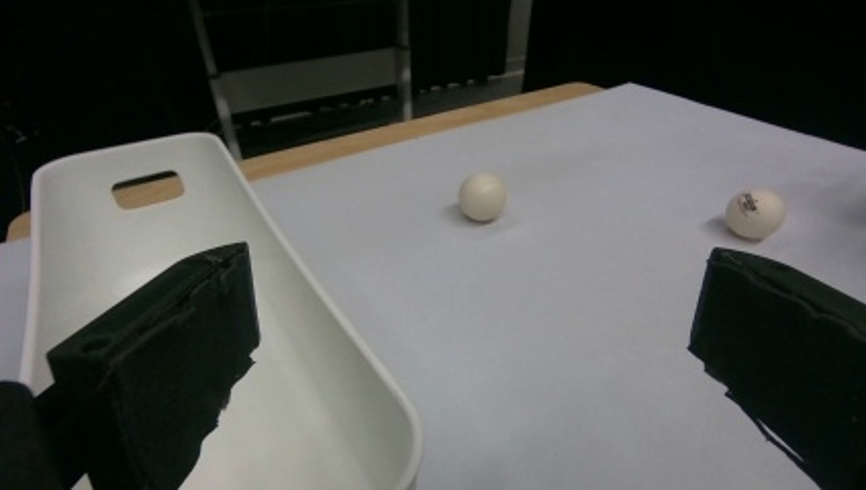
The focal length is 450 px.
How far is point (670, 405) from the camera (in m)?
0.24
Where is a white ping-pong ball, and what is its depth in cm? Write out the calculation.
Position in the image: (756, 213)
Endpoints: (738, 195), (772, 230)
Size in the image = sqrt((772 - 738)^2 + (230 - 195)^2) = 49 px
Real size: about 3.6 cm
Distance = focal length * real size / size in the image = 450 * 3.6 / 49 = 33.1 cm
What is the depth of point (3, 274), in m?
0.32
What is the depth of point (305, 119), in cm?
221.1
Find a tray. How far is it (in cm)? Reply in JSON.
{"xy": [319, 425], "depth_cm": 22.4}
